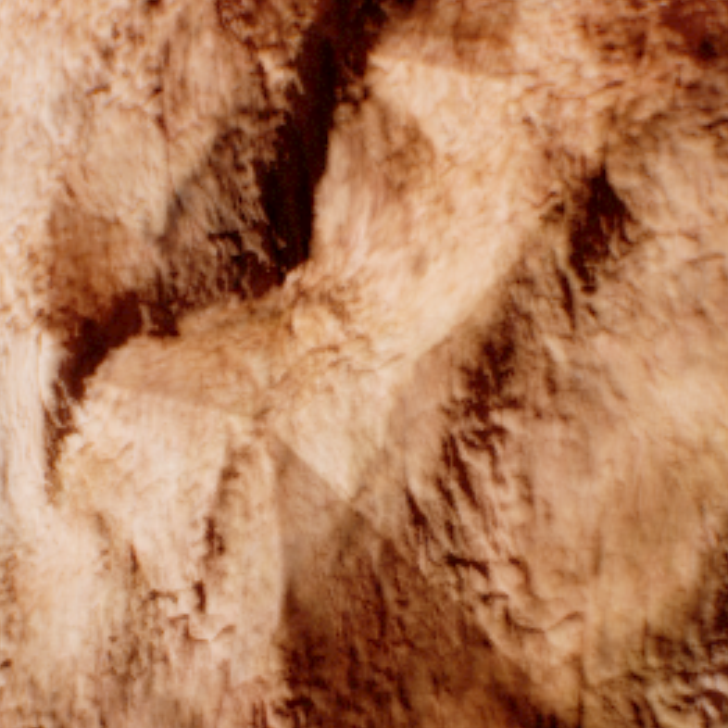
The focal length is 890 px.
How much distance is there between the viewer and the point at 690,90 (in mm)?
2458

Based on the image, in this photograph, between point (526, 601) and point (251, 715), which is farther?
point (251, 715)

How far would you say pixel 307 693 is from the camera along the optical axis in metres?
2.47

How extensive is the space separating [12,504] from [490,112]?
2.46 m

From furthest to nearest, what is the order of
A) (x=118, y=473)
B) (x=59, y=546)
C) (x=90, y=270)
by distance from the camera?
(x=90, y=270), (x=59, y=546), (x=118, y=473)

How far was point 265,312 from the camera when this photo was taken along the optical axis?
3.25 meters

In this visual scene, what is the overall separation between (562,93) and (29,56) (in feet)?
8.28

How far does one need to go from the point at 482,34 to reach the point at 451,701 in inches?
80.6

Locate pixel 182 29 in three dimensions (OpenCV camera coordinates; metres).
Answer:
(-0.68, -1.20, 3.60)

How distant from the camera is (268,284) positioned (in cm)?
337

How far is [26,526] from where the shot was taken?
3616 millimetres

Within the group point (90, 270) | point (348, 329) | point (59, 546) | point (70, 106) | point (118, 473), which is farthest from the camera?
point (70, 106)

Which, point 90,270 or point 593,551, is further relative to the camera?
point 90,270

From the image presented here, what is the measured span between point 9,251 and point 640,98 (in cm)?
272

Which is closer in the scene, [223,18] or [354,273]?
[354,273]

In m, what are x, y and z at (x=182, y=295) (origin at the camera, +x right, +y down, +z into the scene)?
(-0.69, -0.23, 3.46)

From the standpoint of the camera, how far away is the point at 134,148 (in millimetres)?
3649

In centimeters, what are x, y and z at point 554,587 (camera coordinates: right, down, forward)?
(51, 61, 231)

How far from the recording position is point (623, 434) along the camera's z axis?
7.26 feet

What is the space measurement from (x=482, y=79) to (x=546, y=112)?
31 centimetres

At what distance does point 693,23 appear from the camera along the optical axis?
8.66ft

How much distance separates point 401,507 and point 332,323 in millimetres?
687

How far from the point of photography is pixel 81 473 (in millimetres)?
3304
